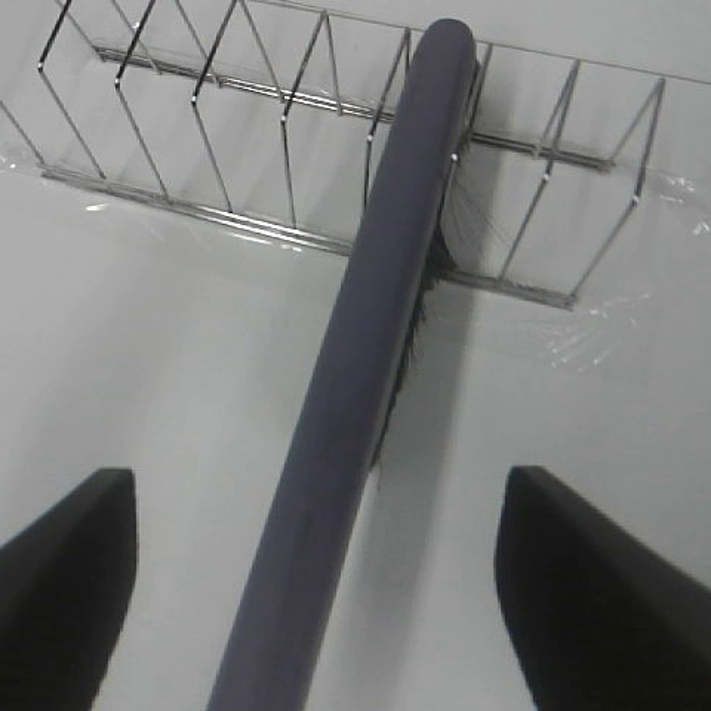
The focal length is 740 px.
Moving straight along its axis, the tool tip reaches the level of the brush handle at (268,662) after 0.073 m.
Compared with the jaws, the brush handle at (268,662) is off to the left.
